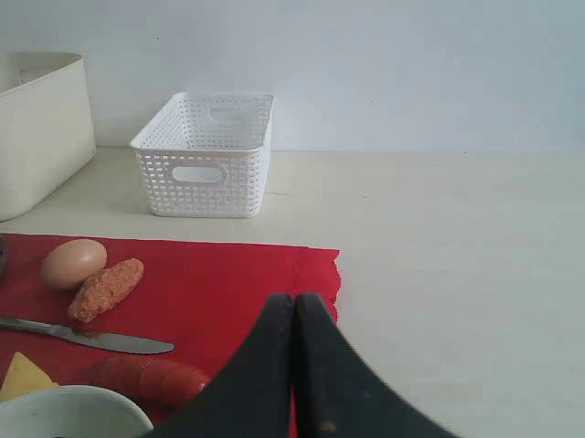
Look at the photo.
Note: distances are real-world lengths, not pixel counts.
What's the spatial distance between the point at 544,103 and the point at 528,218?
~8.1 inches
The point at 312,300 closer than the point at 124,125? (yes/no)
yes
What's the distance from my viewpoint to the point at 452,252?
~18.4 inches
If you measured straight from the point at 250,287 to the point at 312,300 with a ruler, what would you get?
~12.0 inches
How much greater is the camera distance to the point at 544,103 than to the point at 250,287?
~9.0 inches
